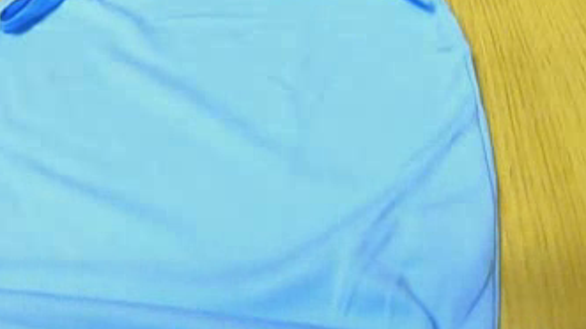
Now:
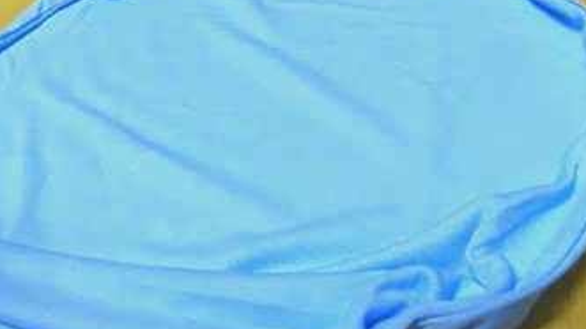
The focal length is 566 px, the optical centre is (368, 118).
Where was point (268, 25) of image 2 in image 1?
[151, 45]
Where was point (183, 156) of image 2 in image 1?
[85, 183]
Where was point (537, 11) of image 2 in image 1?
out of view
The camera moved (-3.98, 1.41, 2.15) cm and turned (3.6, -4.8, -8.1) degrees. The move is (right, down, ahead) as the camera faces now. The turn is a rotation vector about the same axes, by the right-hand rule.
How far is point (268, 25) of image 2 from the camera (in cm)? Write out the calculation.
Same point in image 1: (151, 45)
Lens distortion: too large to triangulate
Depth by eye ≈ 31.3 cm
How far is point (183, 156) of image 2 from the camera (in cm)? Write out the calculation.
Same point in image 1: (85, 183)
Lens distortion: too large to triangulate
Depth by eye ≈ 23.3 cm
